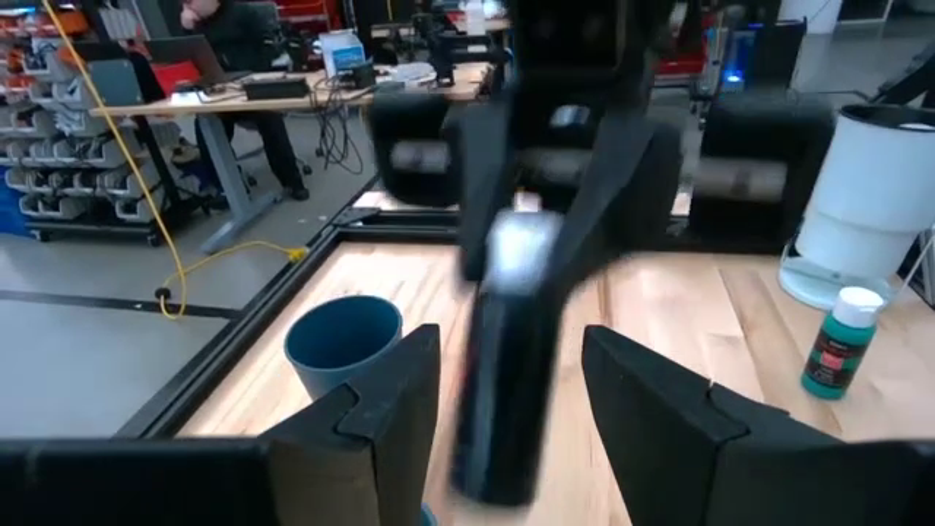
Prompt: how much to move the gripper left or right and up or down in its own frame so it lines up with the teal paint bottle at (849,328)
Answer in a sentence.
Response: It's 29 cm to the right and 12 cm down in the gripper's frame.

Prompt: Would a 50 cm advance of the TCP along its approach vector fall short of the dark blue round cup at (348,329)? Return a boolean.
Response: false

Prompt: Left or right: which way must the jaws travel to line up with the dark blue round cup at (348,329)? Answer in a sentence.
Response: In this image, the dark blue round cup at (348,329) sits on the gripper's left.

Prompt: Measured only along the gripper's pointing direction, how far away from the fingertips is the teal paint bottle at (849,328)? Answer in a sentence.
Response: The fingertips would come level with the teal paint bottle at (849,328) after a forward move of 24 cm.

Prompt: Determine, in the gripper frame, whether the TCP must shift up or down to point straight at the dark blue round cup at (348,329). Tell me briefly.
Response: Shift down.

